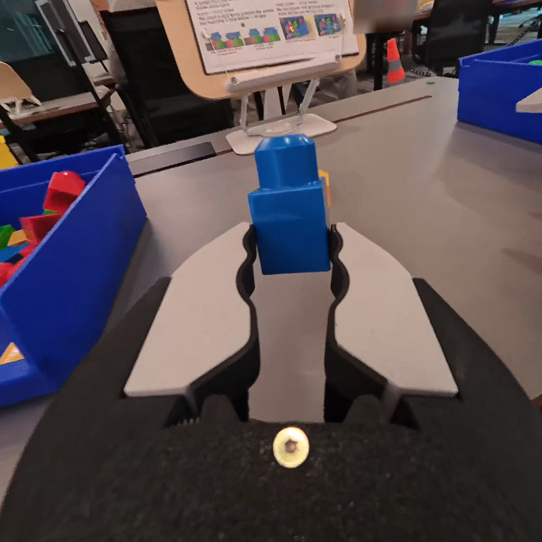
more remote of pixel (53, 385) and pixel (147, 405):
pixel (53, 385)
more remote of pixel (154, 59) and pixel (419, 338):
pixel (154, 59)
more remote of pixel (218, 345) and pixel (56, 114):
pixel (56, 114)
